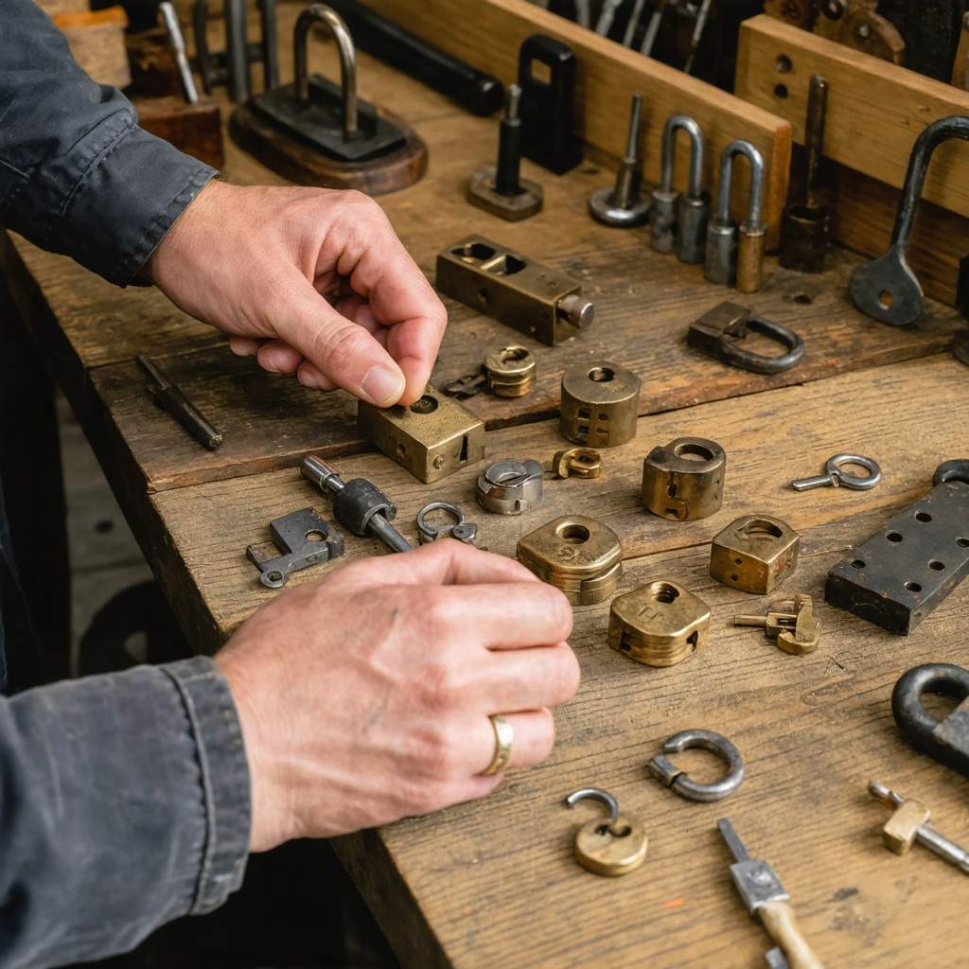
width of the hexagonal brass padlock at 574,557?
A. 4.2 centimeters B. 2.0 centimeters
A. 4.2 centimeters

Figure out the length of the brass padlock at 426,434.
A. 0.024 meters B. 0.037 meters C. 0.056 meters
C. 0.056 meters

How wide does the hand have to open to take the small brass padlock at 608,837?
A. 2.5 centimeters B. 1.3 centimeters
A. 2.5 centimeters

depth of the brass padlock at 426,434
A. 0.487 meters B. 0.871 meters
B. 0.871 meters

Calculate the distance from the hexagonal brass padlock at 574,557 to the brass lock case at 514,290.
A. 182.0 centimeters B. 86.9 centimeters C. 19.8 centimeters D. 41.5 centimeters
C. 19.8 centimeters

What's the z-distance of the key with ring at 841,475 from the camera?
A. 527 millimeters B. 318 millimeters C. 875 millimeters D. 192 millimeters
C. 875 millimeters

